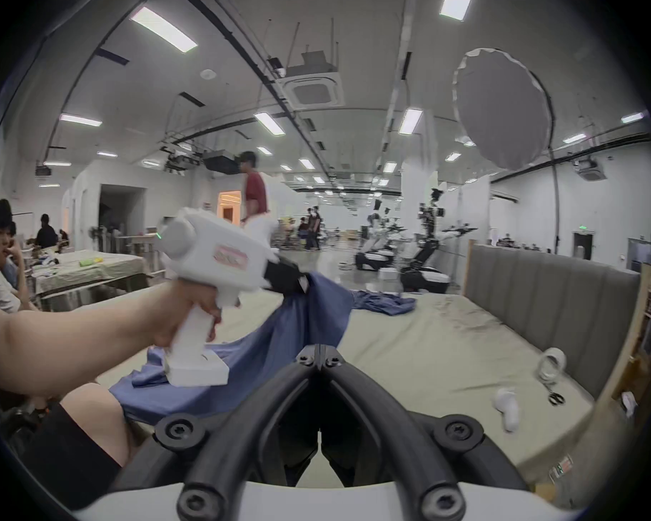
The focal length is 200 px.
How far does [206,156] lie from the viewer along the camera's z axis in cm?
579.9

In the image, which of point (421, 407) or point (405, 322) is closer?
point (421, 407)

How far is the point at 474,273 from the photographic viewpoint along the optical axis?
42.83 inches

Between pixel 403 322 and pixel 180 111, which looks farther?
pixel 180 111

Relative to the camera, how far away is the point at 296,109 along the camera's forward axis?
3.31 m

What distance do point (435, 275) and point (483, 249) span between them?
1.65 meters

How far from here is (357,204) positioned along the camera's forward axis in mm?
8225

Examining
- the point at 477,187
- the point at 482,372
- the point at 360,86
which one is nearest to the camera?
the point at 482,372

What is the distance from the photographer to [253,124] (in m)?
6.65

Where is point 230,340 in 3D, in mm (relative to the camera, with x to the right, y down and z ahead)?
(-299, 251, 560)

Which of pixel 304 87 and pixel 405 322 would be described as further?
pixel 304 87

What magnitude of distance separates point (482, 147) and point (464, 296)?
44.01 inches

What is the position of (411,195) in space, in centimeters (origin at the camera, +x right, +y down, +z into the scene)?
(273.6, -206.8, 590.7)

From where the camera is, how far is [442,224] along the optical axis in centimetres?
250.2

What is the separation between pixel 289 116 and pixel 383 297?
500.2cm

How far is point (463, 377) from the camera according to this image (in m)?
0.40

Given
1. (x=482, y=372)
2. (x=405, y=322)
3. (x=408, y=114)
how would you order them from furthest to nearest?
(x=408, y=114), (x=405, y=322), (x=482, y=372)

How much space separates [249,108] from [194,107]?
2168 millimetres

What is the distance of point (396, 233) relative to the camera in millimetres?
4361

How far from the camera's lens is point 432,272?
260.0 centimetres

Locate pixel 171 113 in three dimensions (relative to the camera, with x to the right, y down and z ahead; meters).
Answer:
(-5.621, -5.473, 4.703)

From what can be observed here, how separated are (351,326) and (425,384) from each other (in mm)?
374

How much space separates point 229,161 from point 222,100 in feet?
7.50
